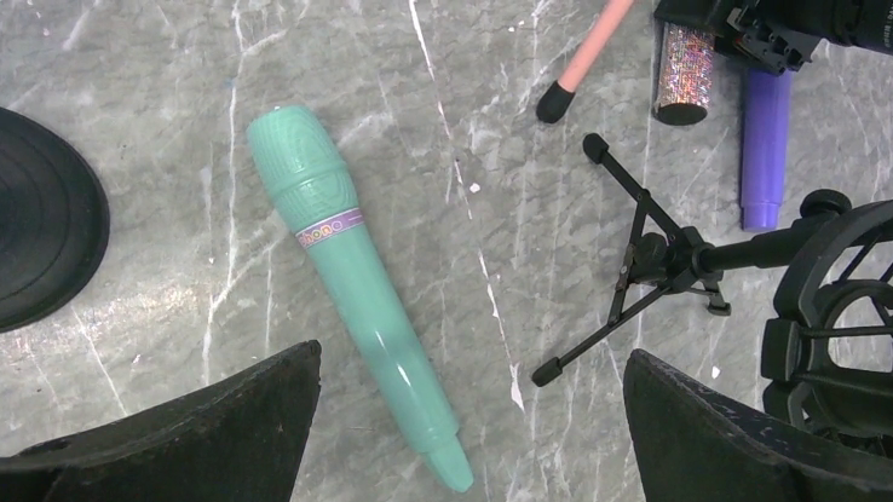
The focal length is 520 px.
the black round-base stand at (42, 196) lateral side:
Left.
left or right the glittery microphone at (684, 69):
Right.
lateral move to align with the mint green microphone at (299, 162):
Left: 93 mm.
